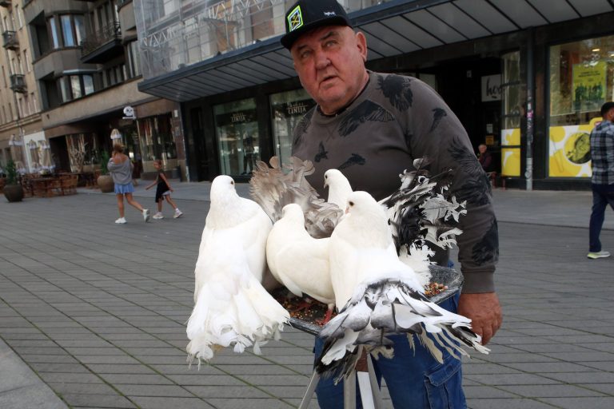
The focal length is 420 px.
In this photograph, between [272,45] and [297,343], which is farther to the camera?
[272,45]

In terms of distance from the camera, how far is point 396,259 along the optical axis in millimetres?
1144

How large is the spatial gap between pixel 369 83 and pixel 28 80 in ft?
120

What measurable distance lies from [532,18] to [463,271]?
9.27 m

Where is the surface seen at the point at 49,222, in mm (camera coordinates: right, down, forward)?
(-6689, 468, 10969)

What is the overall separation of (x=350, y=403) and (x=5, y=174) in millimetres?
28910

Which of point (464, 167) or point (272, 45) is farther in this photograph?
point (272, 45)

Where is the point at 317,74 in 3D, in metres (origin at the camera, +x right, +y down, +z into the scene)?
(0.04, -0.51, 1.65)

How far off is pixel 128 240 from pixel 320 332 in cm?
757

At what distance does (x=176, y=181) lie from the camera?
61.8 feet

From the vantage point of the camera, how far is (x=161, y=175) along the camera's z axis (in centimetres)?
974

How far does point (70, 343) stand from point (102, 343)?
27 centimetres

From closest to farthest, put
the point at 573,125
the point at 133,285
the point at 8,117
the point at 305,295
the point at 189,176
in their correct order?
the point at 305,295 → the point at 133,285 → the point at 573,125 → the point at 189,176 → the point at 8,117

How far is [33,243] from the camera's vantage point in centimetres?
819

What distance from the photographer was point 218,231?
1.35m

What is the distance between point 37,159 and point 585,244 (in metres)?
35.0

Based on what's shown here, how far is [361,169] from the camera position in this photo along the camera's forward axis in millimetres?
1587

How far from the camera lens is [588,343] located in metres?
2.98

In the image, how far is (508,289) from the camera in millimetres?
4098

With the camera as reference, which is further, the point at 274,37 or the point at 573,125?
the point at 274,37

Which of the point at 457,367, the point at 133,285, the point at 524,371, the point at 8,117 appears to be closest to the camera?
the point at 457,367

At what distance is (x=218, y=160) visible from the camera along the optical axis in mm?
17219

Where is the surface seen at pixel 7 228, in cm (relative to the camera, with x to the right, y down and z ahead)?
(-732, 60, 1030)
